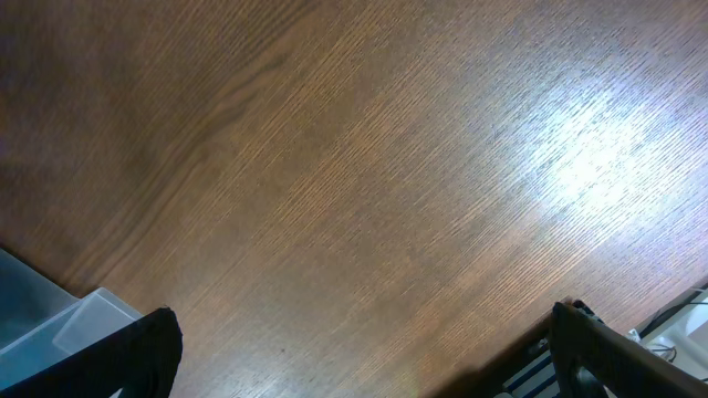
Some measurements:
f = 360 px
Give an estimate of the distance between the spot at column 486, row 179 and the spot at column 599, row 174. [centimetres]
8.9
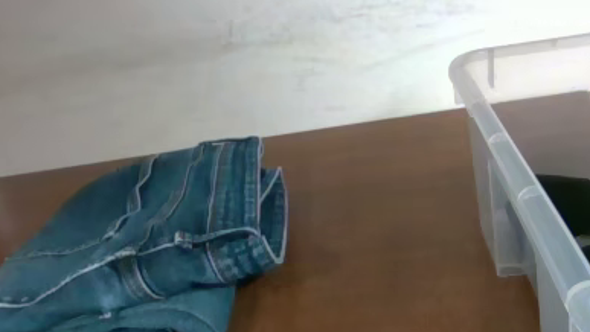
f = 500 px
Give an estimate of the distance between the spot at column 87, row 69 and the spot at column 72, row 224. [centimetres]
27.2
